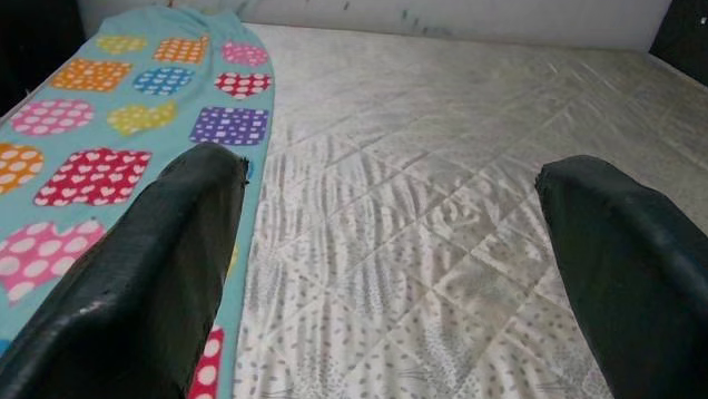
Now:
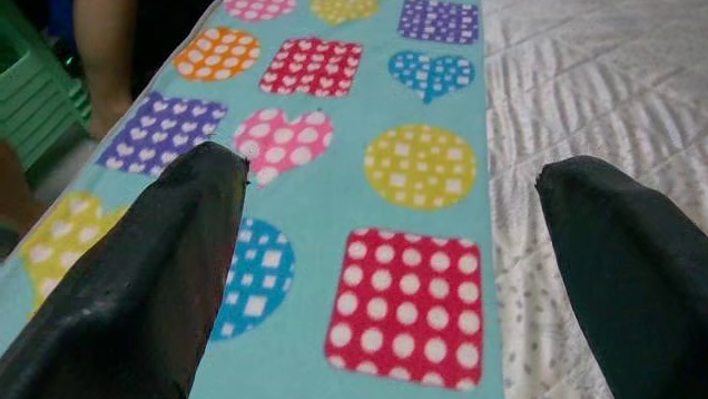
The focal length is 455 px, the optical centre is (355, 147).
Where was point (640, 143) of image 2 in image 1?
[383, 218]
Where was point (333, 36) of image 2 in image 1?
[124, 145]
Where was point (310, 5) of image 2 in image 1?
[107, 117]
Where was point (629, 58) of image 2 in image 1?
[388, 147]
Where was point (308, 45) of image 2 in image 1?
[96, 155]
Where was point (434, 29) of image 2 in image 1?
[225, 133]
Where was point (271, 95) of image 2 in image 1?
[44, 208]
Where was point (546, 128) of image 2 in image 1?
[308, 214]
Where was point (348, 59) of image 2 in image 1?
[135, 167]
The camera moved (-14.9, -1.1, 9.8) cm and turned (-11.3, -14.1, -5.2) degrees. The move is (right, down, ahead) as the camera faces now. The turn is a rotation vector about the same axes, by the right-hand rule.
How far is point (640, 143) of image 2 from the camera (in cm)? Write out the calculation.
In image 1: (383, 218)
Lens distortion: small
With the camera's turn undone = (383, 218) rotated by (11.3, 14.1, 5.2) degrees = (496, 136)
Parallax in x = 496 - 640 = -144 px
Pixels from centre = 496 - 355 = 141 px
Depth = (focal length × move right - pixels from centre × move ahead) / parallax = (455 × (-14.9) - 141 × 9.8) / (-144) = (-6779.5 - 1381.8) / (-144) = -8161.3 / (-144) = 56.7 cm
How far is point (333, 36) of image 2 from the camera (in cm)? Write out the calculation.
In image 1: (124, 145)
Lens distortion: small
With the camera's turn undone = (124, 145) rotated by (11.3, 14.1, 5.2) degrees = (253, 43)
Parallax in x = 253 - 333 = -80 px
Pixels from centre = 253 - 355 = -102 px
Depth = (focal length × move right - pixels from centre × move ahead) / parallax = (455 × (-14.9) - (-102) × 9.8) / (-80) = (-6779.5 - (-999.6)) / (-80) = -5779.9 / (-80) = 72.2 cm
